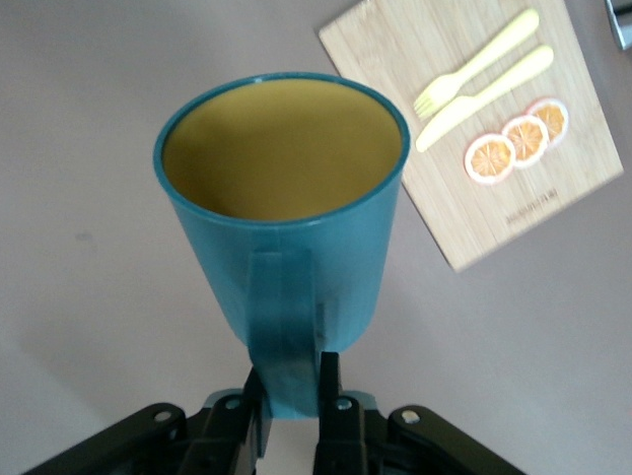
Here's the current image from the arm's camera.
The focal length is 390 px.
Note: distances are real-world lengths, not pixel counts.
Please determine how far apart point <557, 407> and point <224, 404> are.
Just about 26.7in.
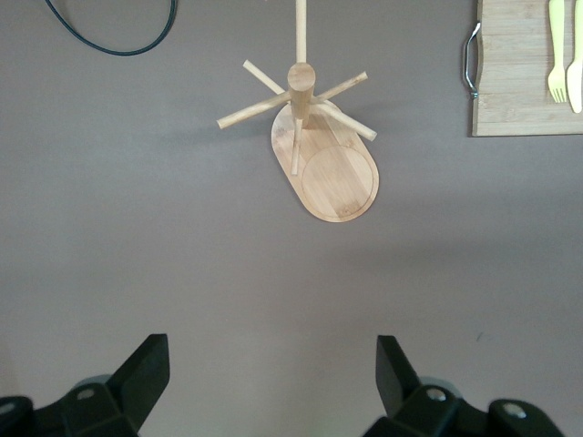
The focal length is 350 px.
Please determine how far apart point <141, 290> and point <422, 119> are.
Just about 22.5in.
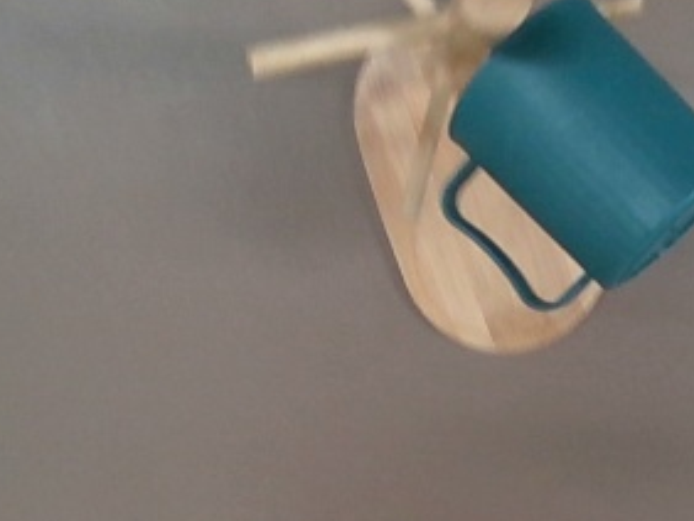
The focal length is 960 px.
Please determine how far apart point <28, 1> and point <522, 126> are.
Just about 14.2in.
